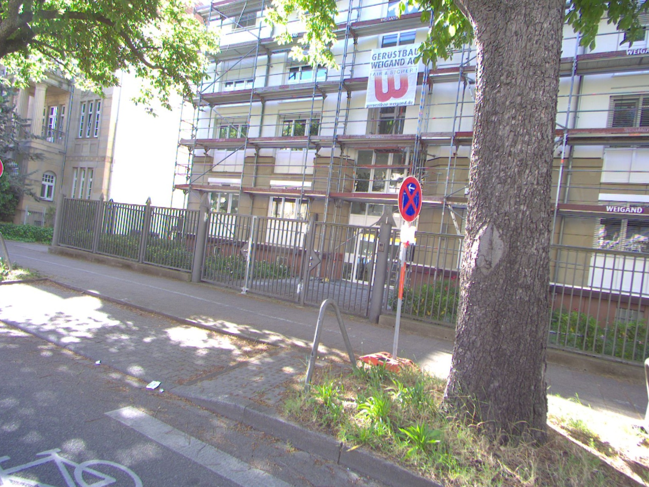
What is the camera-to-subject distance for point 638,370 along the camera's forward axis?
6132 millimetres

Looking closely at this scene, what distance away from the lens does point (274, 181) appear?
57.2ft

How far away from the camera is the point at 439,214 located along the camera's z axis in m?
13.8

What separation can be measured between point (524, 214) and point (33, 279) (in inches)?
392

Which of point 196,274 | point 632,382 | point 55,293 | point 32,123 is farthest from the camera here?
point 32,123

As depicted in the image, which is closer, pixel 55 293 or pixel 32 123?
pixel 55 293

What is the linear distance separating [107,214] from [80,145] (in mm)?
14893

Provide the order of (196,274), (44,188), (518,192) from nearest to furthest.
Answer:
(518,192) < (196,274) < (44,188)

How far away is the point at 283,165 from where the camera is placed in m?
17.5

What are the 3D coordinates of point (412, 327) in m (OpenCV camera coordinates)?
(1.76, 1.62, 7.94)

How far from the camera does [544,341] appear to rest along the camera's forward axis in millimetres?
3173

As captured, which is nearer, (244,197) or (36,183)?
(244,197)

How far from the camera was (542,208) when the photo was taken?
10.3ft

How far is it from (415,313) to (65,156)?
26.2 metres

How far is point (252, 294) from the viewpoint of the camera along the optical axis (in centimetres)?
1041

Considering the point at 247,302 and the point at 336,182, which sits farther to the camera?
the point at 336,182

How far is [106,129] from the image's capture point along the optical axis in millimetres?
23858

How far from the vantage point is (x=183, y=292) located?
9434 millimetres

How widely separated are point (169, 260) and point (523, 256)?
35.4ft

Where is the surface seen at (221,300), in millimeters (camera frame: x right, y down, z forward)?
(-2311, 1249, 9012)

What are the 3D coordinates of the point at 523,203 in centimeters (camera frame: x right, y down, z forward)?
(157, -30, 316)

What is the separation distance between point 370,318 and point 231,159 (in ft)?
42.8

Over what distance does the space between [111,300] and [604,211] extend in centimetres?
1206
